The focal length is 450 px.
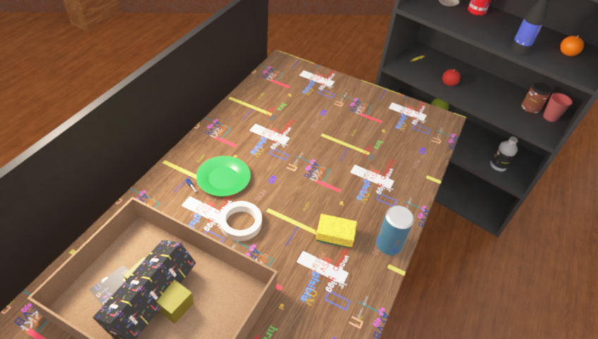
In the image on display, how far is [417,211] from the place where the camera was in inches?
47.40

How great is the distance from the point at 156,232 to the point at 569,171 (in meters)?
2.155

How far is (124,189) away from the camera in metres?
1.235

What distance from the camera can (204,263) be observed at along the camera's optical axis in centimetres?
104.8

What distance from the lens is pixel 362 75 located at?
277.3 centimetres

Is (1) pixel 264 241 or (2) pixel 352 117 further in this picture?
(2) pixel 352 117

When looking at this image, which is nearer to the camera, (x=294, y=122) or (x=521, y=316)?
(x=294, y=122)

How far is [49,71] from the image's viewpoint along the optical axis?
2.571 metres

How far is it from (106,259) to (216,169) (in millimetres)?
368

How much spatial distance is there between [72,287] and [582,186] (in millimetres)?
2330

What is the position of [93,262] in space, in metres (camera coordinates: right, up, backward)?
(-0.472, -0.213, -1.027)

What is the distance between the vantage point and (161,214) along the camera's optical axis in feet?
3.432

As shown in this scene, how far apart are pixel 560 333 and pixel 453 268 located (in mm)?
446

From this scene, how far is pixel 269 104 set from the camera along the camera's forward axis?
1461 millimetres

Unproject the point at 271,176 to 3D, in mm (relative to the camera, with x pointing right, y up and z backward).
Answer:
(-76, -21, -1249)

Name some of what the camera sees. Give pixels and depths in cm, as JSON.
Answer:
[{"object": "box", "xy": [144, 290], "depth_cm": 90.0}, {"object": "plate", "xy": [223, 176], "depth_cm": 123.2}, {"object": "can", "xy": [394, 230], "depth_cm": 102.6}]

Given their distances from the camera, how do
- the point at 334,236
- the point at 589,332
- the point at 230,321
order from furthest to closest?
the point at 589,332, the point at 334,236, the point at 230,321

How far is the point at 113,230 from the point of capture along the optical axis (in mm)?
1050
